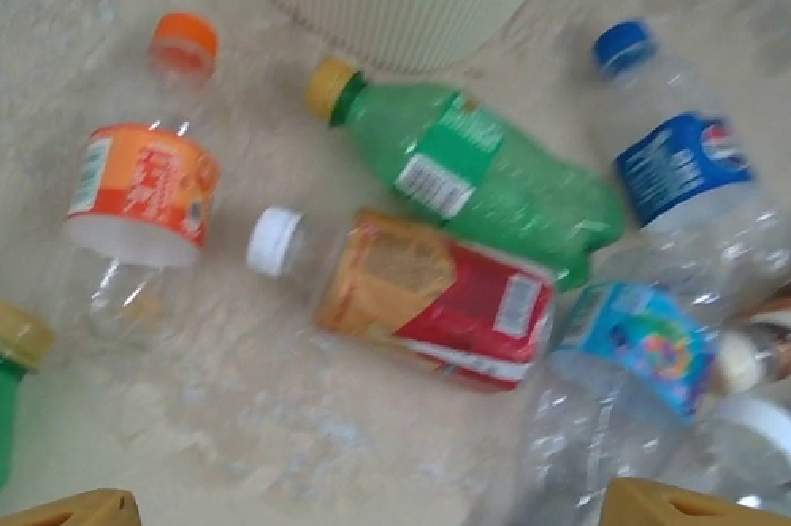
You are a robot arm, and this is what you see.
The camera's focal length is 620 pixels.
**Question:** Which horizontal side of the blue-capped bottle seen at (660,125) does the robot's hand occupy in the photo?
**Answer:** left

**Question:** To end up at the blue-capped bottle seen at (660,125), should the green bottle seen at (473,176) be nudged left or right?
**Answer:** right

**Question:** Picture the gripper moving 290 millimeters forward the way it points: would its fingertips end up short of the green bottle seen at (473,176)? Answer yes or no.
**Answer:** no

